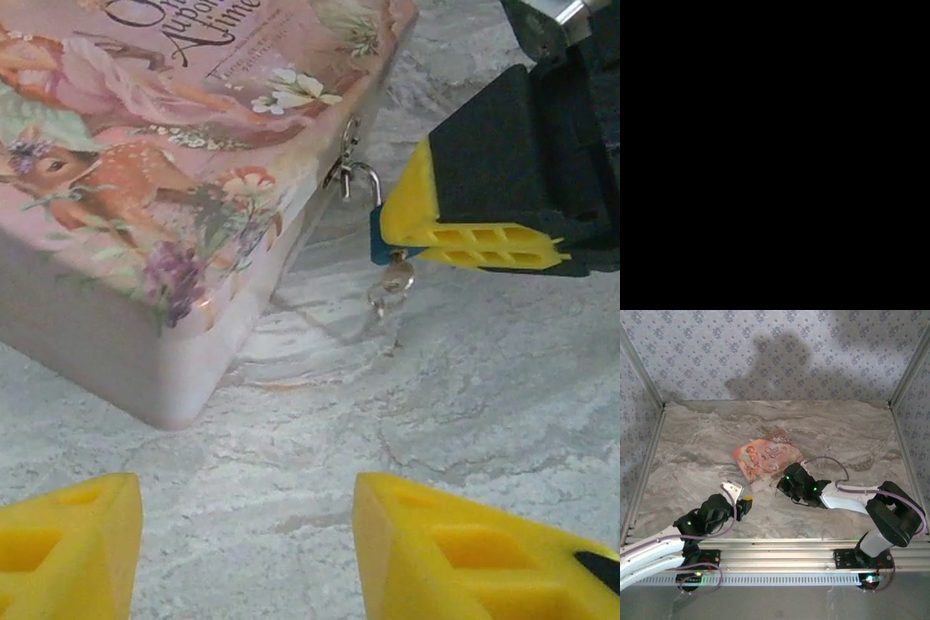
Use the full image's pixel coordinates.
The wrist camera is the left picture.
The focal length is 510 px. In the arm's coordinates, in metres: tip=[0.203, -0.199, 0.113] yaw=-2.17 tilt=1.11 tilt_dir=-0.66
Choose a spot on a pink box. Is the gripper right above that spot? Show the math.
Pink box: at (80, 194)
Where the gripper would land: (209, 591)
Error right in the picture ≈ -0.050 m
Error up in the picture ≈ 0.094 m
Picture right, in the arm's axes = (cos(yaw), sin(yaw)) = (cos(-2.17), sin(-2.17)) = (-0.564, -0.826)
Picture up, in the arm's axes = (-sin(yaw), cos(yaw)) = (0.826, -0.564)
Move = error right × picture right + error up × picture up = -0.050 × (-0.564, -0.826) + 0.094 × (0.826, -0.564) = (0.106, -0.012) m
Target = tip + move = (0.203, -0.199) + (0.106, -0.012) = (0.309, -0.211) m
Length of the move = √(0.106² + (-0.012)²) = 0.107 m
Lined up (within 0.02 m)? 0.107 ≥ 0.02, so no
